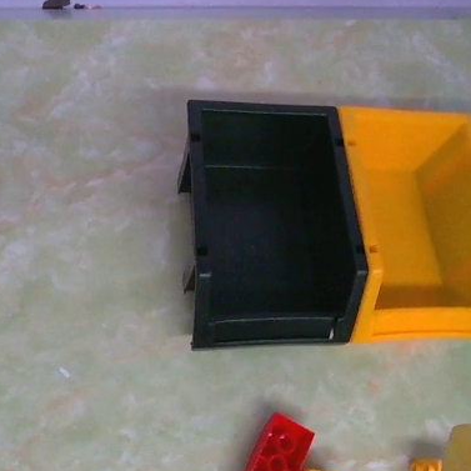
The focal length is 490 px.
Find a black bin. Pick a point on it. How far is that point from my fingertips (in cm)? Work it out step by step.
Where the fingertips would meet: pixel (199, 416), depth ≈ 9.5 cm
Black bin: pixel (269, 228), depth ≈ 42.8 cm
Ahead = object depth - fingertip depth = 42.8 - 9.5 = 33.3 cm
Right of the fingertips ≈ 6.5 cm
Down from the fingertips ≈ -6.0 cm
Distance = √(ahead² + right² + down²) = √(33.3² + 6.5² + (-6.0)²) = 34.5 cm
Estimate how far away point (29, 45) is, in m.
0.465
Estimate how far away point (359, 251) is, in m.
0.349
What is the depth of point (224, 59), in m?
0.492
